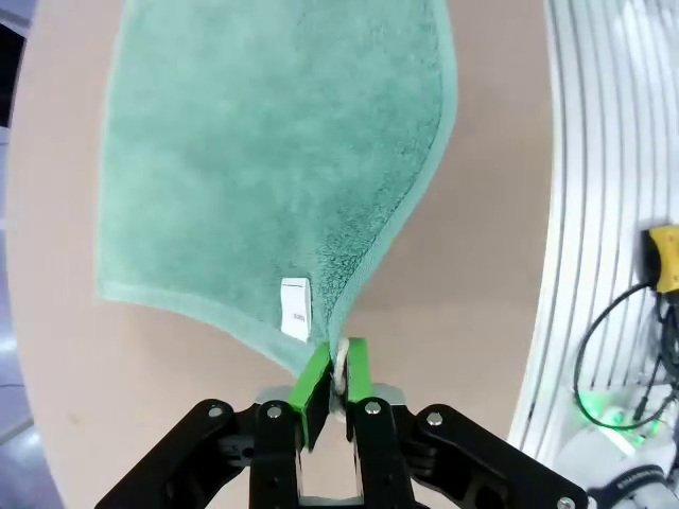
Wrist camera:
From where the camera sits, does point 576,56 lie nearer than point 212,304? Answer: no
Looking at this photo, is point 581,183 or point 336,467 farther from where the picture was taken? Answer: point 581,183
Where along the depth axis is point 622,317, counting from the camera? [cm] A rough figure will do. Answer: 41
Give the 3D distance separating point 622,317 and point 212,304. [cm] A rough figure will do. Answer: 49
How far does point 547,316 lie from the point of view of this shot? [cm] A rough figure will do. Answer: 42
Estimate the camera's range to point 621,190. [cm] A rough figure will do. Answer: 39
